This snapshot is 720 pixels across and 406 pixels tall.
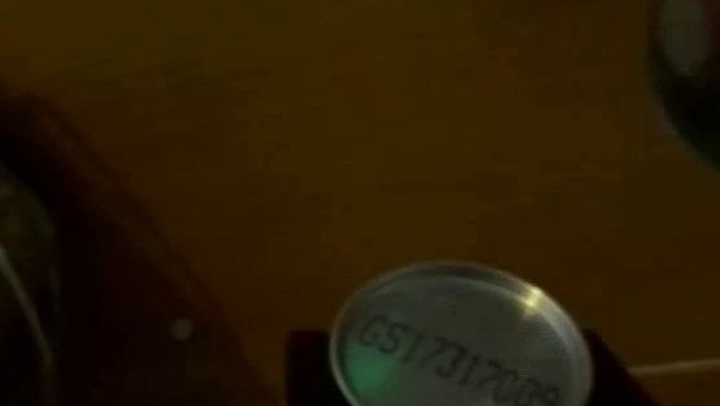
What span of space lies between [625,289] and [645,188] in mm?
29

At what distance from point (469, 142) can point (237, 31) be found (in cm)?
6.2

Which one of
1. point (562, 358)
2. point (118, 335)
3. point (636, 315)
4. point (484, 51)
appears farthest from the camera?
point (118, 335)

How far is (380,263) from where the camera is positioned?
0.843ft

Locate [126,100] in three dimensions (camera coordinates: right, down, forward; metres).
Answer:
(-0.062, -0.027, 0.250)

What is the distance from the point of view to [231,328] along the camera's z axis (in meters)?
0.282

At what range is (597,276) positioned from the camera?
0.244 m

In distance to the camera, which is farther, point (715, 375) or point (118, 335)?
point (118, 335)

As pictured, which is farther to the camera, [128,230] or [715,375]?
[128,230]

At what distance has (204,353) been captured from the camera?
28.9 centimetres

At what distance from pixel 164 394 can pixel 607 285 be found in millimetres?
144

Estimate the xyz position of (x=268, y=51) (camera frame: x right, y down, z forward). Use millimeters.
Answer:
(-23, -37, 234)

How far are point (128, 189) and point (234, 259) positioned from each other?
0.036 meters

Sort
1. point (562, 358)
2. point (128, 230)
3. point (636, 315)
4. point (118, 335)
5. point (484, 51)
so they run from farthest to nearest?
point (118, 335)
point (128, 230)
point (636, 315)
point (484, 51)
point (562, 358)

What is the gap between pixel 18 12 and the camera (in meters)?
0.245

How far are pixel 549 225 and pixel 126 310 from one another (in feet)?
0.429

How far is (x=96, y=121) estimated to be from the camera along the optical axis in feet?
0.840

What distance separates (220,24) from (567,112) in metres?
0.085

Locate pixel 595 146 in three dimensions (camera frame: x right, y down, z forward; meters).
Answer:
(0.054, -0.013, 0.226)

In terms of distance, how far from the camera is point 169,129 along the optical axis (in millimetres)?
252

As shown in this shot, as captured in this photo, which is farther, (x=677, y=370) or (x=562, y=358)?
(x=677, y=370)

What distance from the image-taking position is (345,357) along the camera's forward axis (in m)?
0.144

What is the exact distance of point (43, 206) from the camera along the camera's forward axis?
0.905 ft
